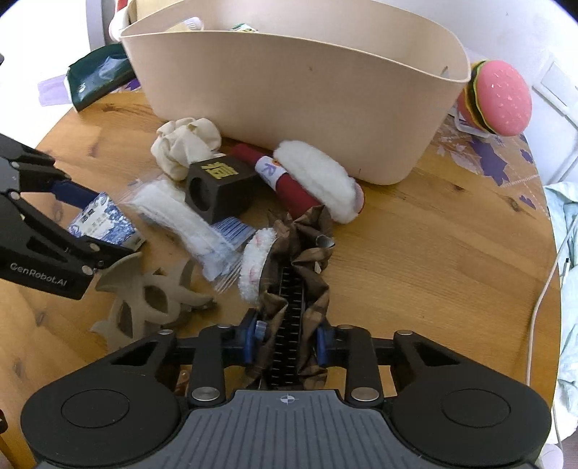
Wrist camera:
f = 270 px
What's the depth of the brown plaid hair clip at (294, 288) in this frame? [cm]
That's 12.7 centimetres.
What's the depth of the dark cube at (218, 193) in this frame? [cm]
That's 16.4 centimetres.
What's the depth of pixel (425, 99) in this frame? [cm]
That's 11.7 centimetres.
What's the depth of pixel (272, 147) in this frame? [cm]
That's 21.7 centimetres.
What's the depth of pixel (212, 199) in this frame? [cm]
That's 16.8 centimetres.
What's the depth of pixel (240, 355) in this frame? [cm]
That's 9.2 centimetres.
